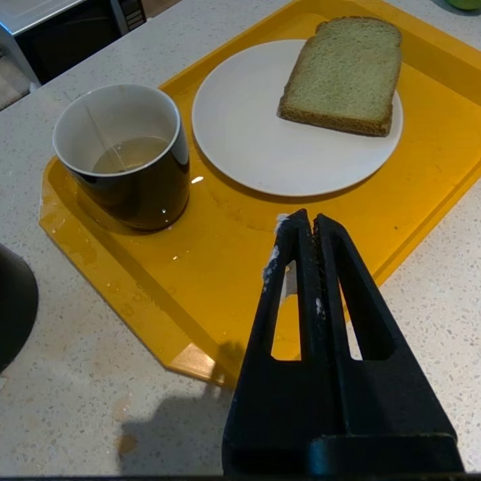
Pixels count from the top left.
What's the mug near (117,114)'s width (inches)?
Roughly 3.2 inches
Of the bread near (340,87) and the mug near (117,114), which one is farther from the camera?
The bread
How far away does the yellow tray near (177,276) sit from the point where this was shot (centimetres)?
Roughly 35.6 centimetres
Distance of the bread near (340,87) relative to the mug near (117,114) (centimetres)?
Roughly 20.6 centimetres
